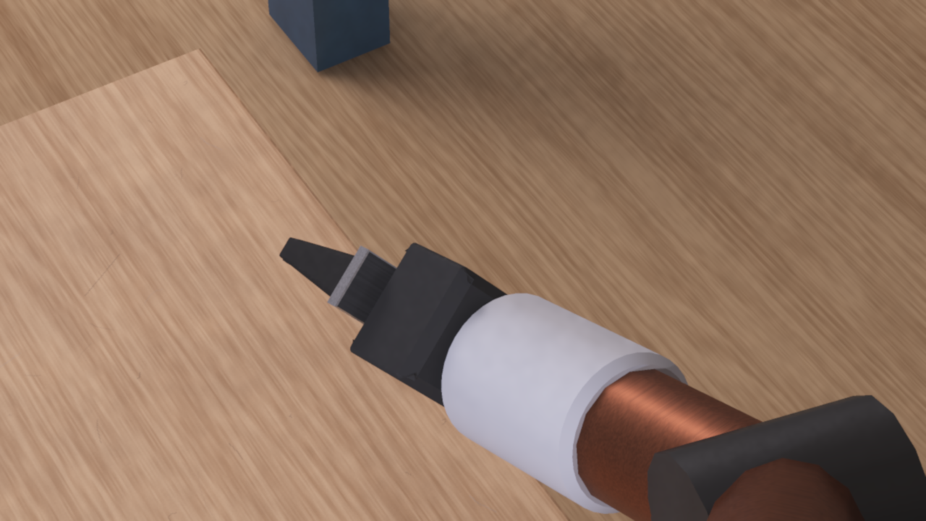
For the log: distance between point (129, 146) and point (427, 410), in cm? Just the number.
24.6

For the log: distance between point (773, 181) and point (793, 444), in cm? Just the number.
163.5

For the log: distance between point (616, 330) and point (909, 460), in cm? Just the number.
147.5

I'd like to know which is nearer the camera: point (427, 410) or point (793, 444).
point (793, 444)

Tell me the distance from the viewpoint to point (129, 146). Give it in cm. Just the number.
112.0

